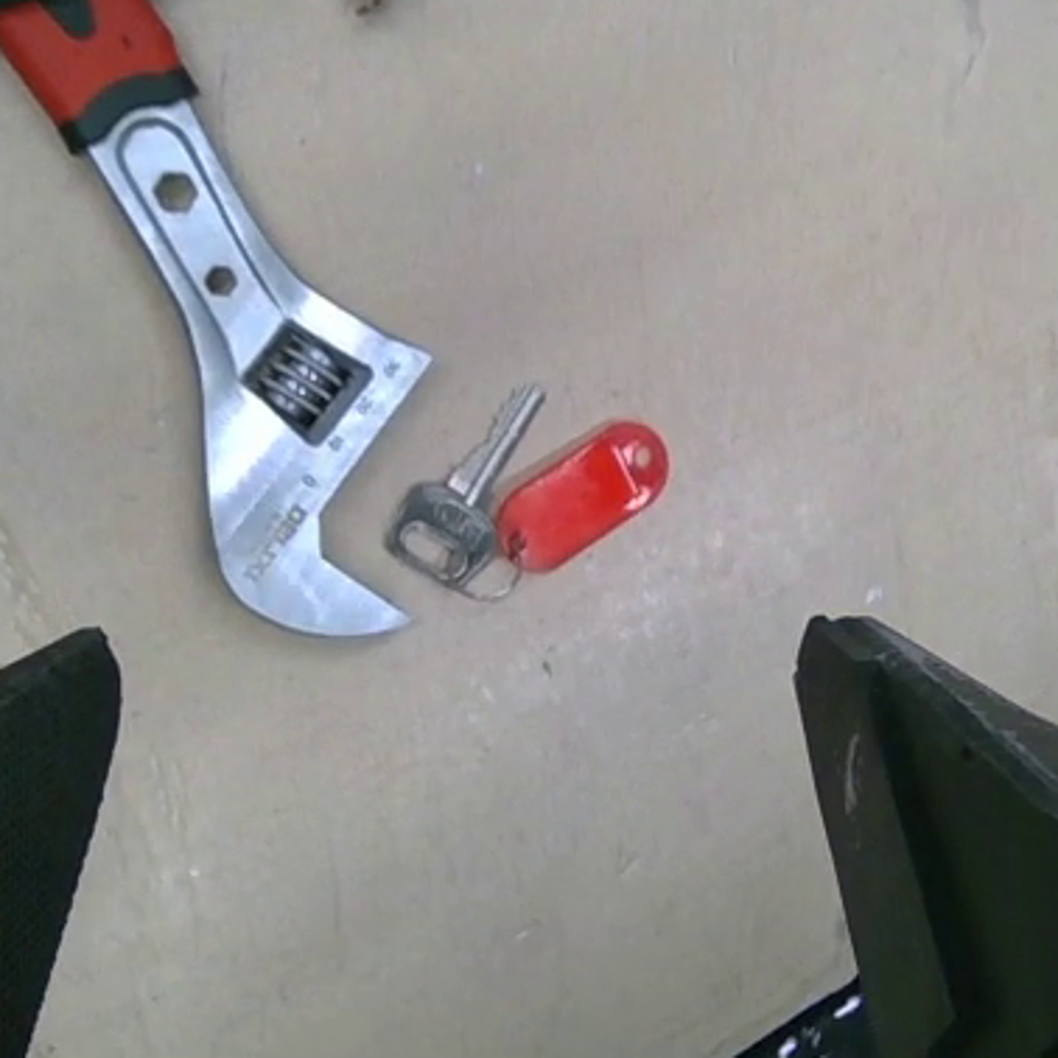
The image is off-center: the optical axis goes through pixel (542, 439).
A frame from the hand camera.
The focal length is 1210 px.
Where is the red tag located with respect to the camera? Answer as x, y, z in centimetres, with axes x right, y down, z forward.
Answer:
(1.3, 1.1, 29.4)
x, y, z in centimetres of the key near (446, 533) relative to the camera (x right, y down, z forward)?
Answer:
(-2.3, 2.2, 28.5)
